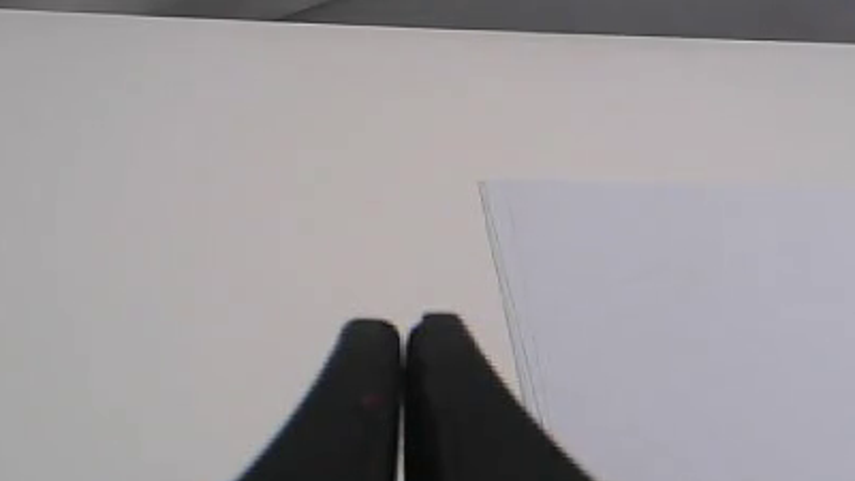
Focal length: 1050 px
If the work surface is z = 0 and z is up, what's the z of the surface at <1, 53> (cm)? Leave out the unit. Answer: 0.0
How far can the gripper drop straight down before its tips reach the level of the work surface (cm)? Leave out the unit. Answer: 19.7
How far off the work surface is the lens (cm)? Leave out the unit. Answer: 28.5
